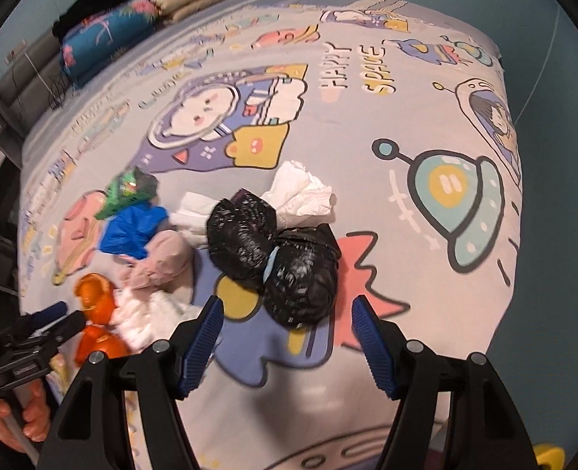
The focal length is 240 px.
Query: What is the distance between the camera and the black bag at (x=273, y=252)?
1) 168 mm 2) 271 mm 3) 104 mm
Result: 1
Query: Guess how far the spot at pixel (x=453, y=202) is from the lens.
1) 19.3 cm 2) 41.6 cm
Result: 1
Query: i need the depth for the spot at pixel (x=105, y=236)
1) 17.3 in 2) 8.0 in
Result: 2
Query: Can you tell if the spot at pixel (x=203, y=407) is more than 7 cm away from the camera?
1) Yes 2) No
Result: 1
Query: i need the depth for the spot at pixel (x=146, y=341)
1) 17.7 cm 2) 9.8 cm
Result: 1
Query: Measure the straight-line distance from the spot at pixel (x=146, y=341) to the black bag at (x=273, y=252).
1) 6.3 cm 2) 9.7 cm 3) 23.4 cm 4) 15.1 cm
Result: 4
